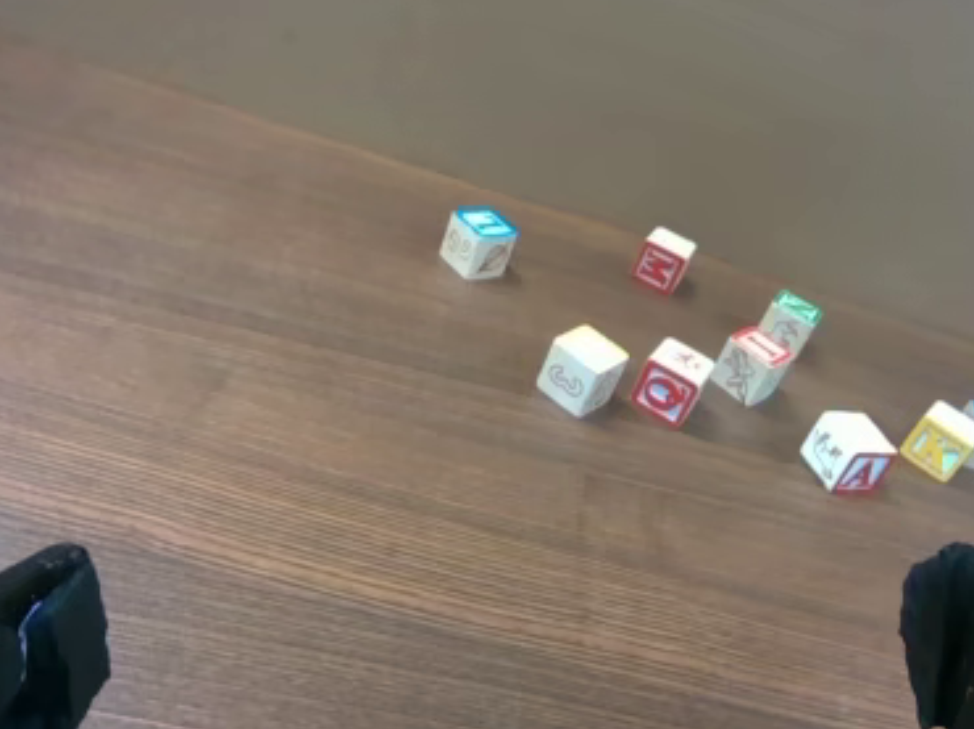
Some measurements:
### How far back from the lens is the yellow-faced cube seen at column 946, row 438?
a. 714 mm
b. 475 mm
b. 475 mm

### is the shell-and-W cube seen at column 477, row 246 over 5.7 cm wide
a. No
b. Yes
a. No

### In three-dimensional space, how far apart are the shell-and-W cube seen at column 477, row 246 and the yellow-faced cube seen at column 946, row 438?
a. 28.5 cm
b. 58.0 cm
a. 28.5 cm

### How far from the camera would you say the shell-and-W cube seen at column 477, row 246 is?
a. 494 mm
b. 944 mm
a. 494 mm

